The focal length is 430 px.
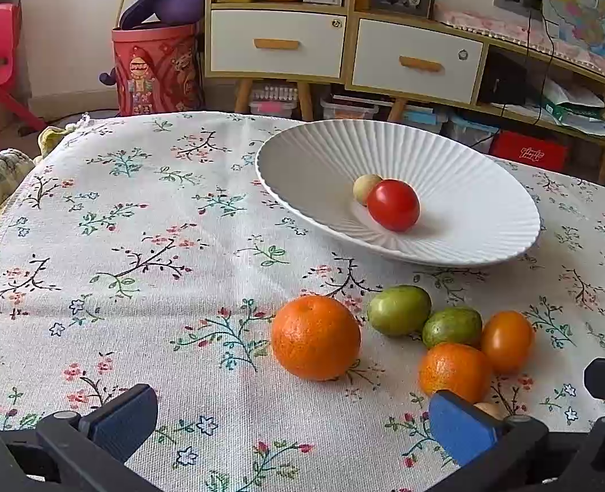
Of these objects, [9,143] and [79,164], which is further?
[9,143]

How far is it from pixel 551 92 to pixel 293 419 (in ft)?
4.610

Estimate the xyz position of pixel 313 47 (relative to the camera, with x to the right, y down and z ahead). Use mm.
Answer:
(31, -534, 1059)

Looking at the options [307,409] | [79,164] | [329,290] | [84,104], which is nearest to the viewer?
[307,409]

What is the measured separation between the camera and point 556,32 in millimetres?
1146

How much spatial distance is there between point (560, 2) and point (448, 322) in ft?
4.997

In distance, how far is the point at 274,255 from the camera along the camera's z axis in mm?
267

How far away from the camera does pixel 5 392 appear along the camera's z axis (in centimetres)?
16.2

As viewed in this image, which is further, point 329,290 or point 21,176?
point 21,176

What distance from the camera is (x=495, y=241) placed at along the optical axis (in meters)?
0.259

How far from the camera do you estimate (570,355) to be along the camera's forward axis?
220 mm

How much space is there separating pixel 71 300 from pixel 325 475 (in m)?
0.165

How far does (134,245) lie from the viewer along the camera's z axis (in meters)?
0.262

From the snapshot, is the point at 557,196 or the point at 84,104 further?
the point at 84,104

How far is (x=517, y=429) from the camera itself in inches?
3.30

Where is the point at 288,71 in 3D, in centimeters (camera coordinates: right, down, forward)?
(-3.6, -48.0, 110.4)

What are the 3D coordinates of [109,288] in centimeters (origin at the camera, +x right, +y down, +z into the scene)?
(-11.1, 2.3, 22.8)

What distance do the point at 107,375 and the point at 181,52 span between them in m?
1.126

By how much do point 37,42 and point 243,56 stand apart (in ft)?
2.829

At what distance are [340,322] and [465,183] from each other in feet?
0.688

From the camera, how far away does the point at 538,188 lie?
0.429 meters

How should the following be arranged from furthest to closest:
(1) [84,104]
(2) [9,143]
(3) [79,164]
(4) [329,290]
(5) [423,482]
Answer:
(1) [84,104] > (2) [9,143] > (3) [79,164] > (4) [329,290] > (5) [423,482]

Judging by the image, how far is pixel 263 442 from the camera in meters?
0.167
